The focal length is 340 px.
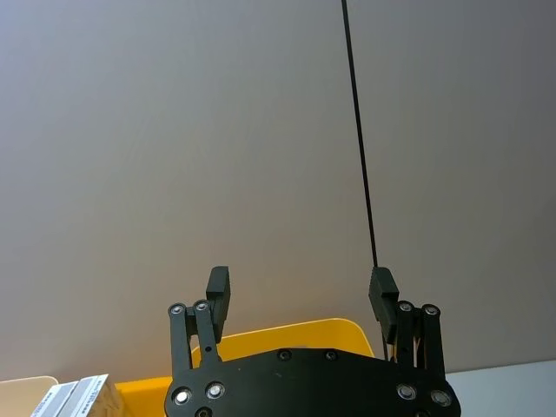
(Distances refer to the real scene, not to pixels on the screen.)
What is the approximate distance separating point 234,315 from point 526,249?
33.5 cm

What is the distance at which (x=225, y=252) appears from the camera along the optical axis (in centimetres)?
38.3

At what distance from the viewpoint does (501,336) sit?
407mm

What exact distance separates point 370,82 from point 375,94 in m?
0.012

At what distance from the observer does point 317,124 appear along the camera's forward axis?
1.078ft

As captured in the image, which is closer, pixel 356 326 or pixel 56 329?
pixel 356 326

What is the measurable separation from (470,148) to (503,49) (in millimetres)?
88

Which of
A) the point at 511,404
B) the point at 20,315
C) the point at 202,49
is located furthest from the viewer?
the point at 20,315

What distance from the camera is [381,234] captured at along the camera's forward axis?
0.367 meters

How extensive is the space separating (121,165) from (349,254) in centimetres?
26.0

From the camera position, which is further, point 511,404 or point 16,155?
point 511,404

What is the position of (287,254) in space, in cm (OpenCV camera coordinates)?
(0.8, 5.2, 38.0)

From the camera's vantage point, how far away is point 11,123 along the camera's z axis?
340mm

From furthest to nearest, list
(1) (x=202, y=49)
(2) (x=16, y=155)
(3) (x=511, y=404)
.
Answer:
1. (3) (x=511, y=404)
2. (2) (x=16, y=155)
3. (1) (x=202, y=49)

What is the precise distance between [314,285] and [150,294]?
19.5cm

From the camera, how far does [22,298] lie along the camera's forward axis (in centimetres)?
41.6

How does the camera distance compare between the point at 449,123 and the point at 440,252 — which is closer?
the point at 449,123

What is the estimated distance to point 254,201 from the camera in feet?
1.179

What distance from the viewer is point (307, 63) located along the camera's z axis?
310 mm

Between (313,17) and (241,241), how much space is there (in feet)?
0.757

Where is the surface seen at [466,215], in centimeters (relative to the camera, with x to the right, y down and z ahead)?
(19.5, 0.8, 35.4)

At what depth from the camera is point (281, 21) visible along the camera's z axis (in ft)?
0.978

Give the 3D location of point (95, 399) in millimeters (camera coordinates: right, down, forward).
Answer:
(-200, 207, 366)
